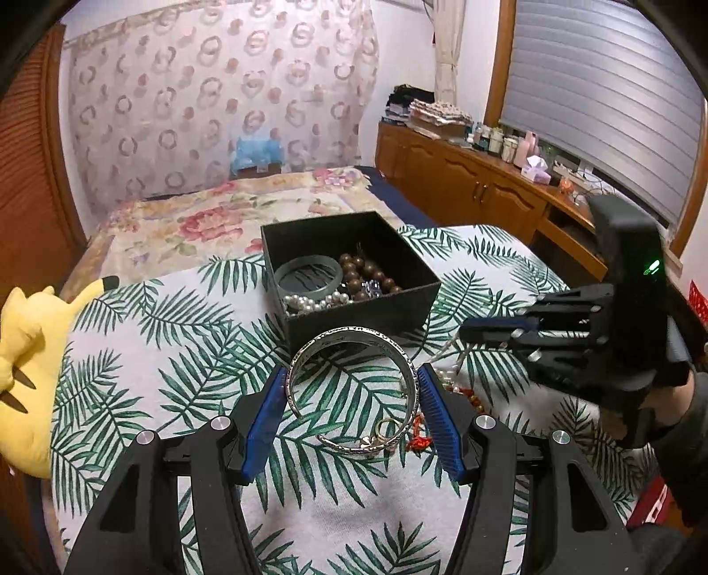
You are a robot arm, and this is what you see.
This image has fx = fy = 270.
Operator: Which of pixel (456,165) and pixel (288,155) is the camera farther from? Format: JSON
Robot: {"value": "pixel (288,155)"}
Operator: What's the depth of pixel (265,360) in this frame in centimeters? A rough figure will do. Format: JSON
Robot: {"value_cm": 21}
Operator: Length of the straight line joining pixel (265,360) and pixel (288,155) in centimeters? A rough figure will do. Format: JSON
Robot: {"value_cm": 198}
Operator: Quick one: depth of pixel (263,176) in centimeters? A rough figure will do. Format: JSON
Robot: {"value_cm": 156}
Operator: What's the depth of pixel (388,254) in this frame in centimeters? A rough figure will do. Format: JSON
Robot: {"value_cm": 28}
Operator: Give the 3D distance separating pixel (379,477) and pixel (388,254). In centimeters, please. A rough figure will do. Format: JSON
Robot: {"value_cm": 21}
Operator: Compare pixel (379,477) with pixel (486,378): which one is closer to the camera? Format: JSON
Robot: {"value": "pixel (379,477)"}
